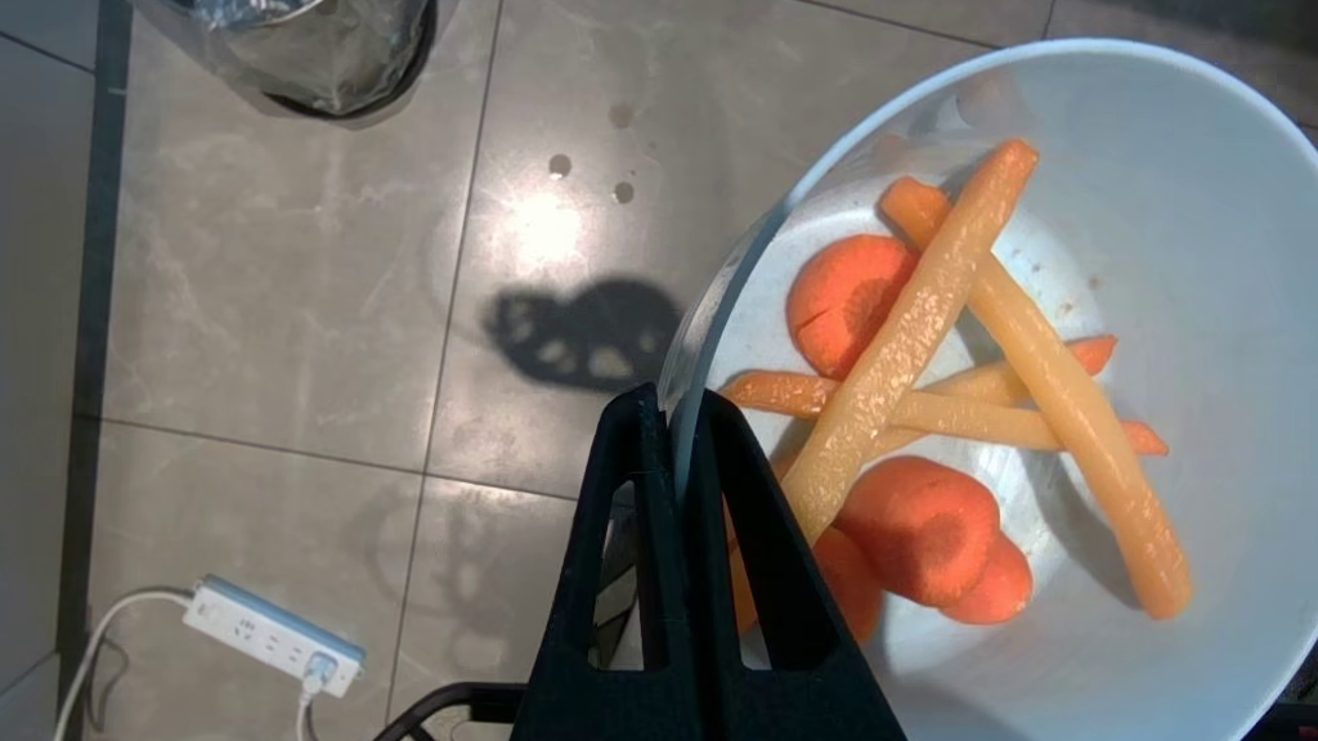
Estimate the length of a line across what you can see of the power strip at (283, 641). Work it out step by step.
Physical size ≈ 21.0 cm
Endpoints: (193, 597), (357, 677)
Apparent size = √((357 − 193)² + (677 − 597)²) = 182 px
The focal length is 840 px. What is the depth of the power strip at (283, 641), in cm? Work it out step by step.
Depth = focal length × physical size ÷ apparent size = 840 × 21.0 ÷ 182 = 96.9 cm
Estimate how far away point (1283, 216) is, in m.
0.126
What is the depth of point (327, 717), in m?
1.044
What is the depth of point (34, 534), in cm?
81.6
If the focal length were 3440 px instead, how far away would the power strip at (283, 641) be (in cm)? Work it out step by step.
Depth = focal length × physical size ÷ apparent size = 3440 × 21.0 ÷ 182 = 396.9 cm
